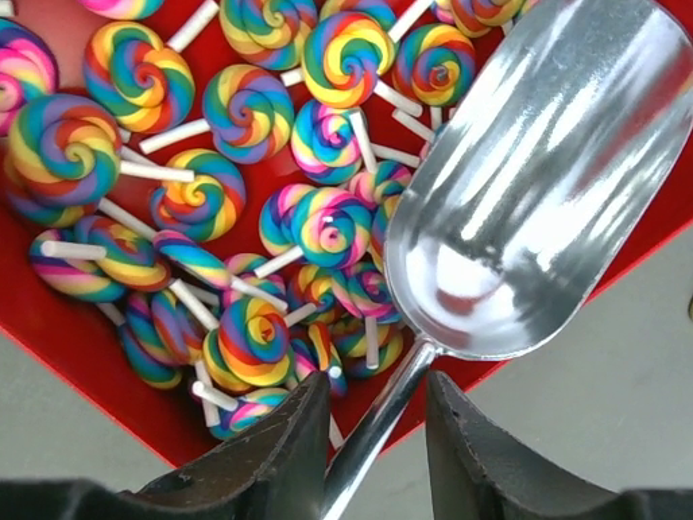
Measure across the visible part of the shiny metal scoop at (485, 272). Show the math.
Actual size: about 5.7 cm
Endpoints: (396, 213), (563, 324)
Size in pixels = sqrt((563 - 396)^2 + (324 - 213)^2) = 201 px
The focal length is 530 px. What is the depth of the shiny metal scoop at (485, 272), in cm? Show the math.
Distance = focal length * actual size / size in pixels = 530 * 5.7 / 201 = 15.0 cm
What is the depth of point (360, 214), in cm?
16.8
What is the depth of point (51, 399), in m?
0.171
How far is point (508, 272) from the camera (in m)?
0.148
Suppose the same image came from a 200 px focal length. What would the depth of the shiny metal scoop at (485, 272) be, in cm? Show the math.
Distance = focal length * actual size / size in pixels = 200 * 5.7 / 201 = 5.7 cm
